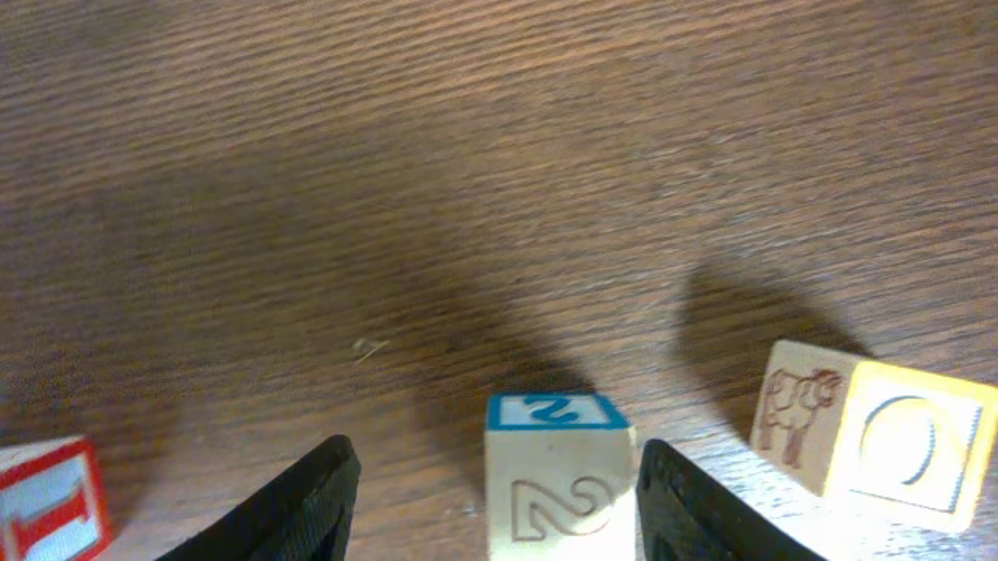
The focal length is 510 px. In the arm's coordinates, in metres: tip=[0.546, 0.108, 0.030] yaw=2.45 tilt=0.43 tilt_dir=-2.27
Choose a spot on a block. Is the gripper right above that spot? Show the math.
Block: at (870, 427)
Going straight down, the gripper lands at: (493, 454)
Gap right in the image: about 0.076 m
Gap up in the image: about 0.006 m
Image right, in the arm's axes = (cos(yaw), sin(yaw)) = (cos(2.45), sin(2.45)) = (-0.770, 0.638)
Image up, in the arm's axes = (-sin(yaw), cos(yaw)) = (-0.638, -0.770)
Move = gap right * image right + gap up * image up = 0.076 * (-0.770, 0.638) + 0.006 * (-0.638, -0.770) = (-0.062, 0.044) m
Target = tip + move = (0.546, 0.108) + (-0.062, 0.044) = (0.484, 0.152) m
Distance to move = sqrt((-0.062)^2 + 0.044^2) = 0.076 m
Lined up (within 0.02 m)? 0.076 >= 0.02, so no
